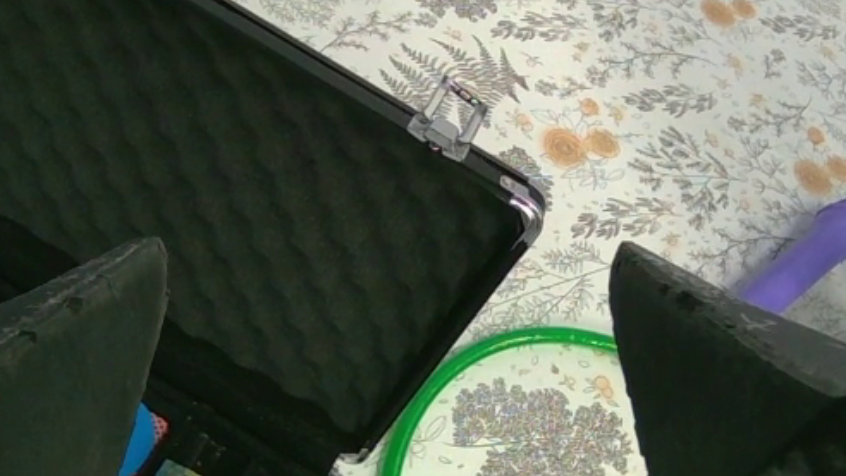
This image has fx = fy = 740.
Question: Depth to the case @ 148,117, please. Measure in mm.
Answer: About 371 mm.

Question: By how much, and which way, is the case @ 148,117 off to the side of the gripper in mm?
Answer: Left: 120 mm.

